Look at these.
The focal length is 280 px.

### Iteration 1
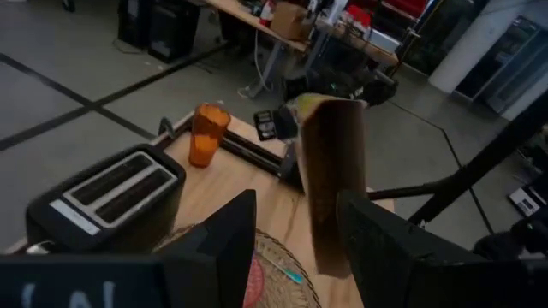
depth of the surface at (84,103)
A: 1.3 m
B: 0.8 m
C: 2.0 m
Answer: C
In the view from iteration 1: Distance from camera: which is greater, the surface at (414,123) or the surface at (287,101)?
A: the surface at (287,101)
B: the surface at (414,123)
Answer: B

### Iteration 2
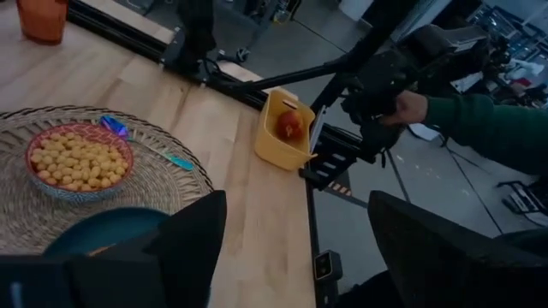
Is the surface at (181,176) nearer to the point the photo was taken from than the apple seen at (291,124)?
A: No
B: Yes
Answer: B
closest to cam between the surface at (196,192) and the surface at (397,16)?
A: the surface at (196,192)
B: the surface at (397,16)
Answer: A
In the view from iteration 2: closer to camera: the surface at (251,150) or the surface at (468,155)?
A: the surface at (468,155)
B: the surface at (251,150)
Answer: B
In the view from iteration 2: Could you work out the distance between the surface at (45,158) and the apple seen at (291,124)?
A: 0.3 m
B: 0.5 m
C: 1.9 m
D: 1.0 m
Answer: B
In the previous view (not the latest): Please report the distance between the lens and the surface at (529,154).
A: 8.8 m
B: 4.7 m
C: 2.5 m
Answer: B
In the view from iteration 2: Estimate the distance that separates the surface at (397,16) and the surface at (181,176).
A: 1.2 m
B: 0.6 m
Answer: B
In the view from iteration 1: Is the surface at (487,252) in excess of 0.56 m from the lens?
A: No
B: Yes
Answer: B
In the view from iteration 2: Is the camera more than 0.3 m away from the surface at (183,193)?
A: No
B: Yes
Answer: B
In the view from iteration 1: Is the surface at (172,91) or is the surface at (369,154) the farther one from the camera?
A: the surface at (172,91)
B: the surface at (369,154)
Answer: B
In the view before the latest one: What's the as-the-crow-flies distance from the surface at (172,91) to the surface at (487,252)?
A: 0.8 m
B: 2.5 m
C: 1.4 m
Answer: B
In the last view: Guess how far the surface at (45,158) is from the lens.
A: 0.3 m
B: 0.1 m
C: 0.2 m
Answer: A
